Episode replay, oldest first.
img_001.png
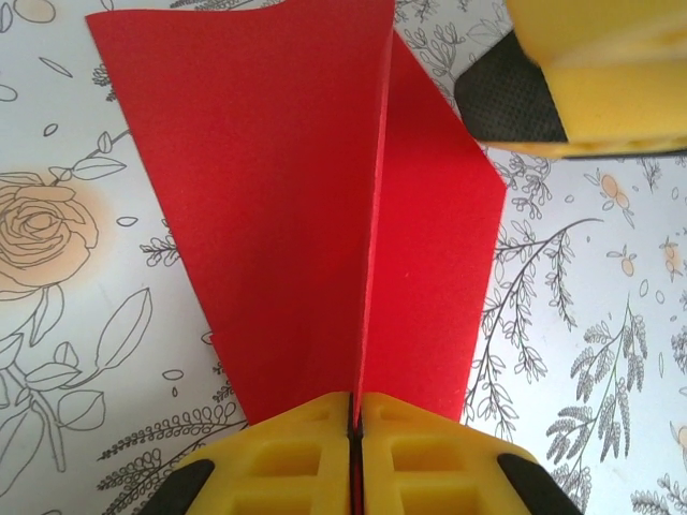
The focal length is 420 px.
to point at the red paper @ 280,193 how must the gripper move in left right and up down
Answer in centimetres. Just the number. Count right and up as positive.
-2.2, +3.5

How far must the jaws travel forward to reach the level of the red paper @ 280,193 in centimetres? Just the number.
5.1

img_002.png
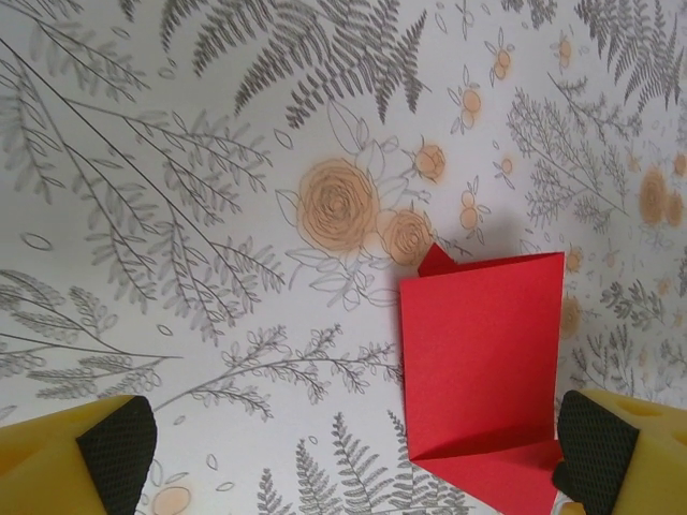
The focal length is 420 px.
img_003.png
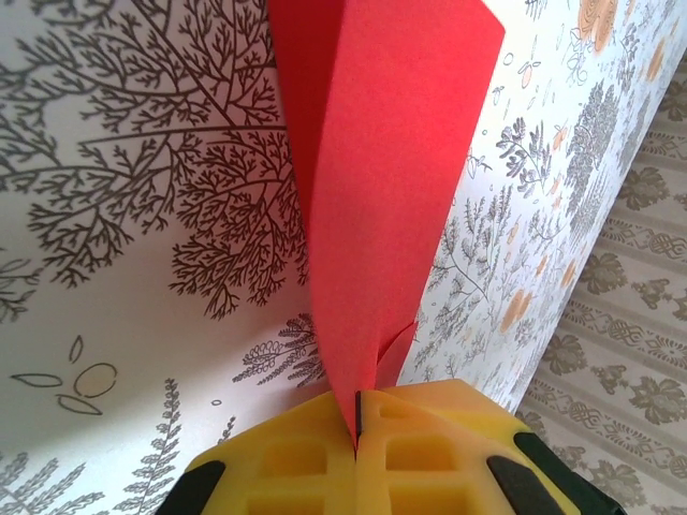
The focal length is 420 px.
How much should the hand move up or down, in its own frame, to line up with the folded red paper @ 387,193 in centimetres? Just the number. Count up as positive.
+3.7

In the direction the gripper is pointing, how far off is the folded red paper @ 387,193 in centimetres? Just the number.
4.5

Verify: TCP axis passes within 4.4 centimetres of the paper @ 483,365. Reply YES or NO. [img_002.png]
NO.

